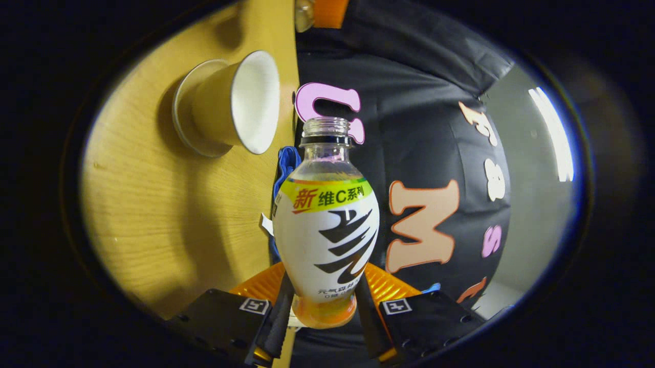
<question>Which is the more distant of point x=259, y=286 and point x=418, y=220?</question>
<answer>Point x=418, y=220.</answer>
<question>Judge whether point x=275, y=291 lies more than 20 cm away from the camera. True or false?</question>
<answer>False.</answer>
<question>Distance, point x=240, y=148 to point x=418, y=220?</question>
<answer>60.0 cm.</answer>
